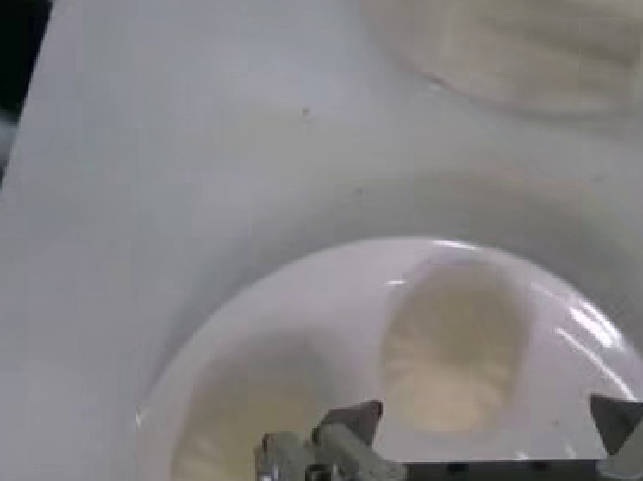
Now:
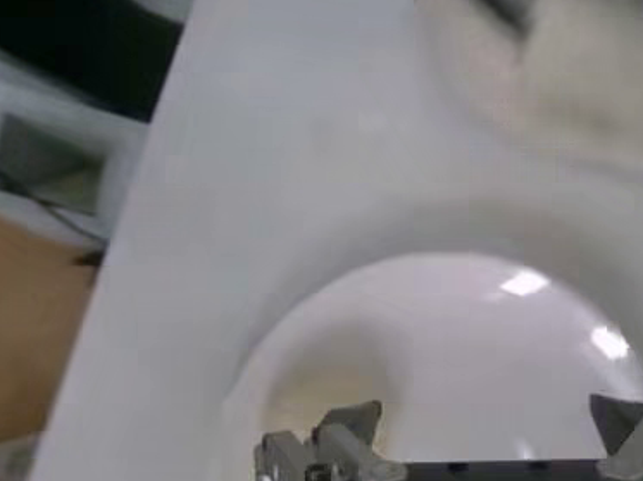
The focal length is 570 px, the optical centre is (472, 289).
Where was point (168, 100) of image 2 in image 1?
[34, 83]
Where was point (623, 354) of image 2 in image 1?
[617, 342]
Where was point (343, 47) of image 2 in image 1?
[247, 2]
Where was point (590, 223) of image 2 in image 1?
[564, 187]
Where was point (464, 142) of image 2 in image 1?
[403, 103]
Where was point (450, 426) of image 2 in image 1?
[414, 450]
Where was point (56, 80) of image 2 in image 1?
out of view
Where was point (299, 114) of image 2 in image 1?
[198, 87]
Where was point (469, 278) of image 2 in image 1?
[419, 265]
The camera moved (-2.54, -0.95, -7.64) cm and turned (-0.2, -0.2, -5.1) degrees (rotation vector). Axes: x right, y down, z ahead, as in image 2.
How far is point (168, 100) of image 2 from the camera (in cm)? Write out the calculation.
Same point in image 1: (34, 83)
Lens distortion: too large to triangulate
Depth ≈ 41.0 cm
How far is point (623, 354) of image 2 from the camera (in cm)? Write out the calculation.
Same point in image 1: (617, 342)
Lens distortion: small
Corrected for the turn = (617, 342) rotated by (0.2, 0.2, 5.1) degrees = (614, 353)
Parallax in x = 614 − 623 = -9 px, too small to triangulate
Depth ≈ 40.1 cm
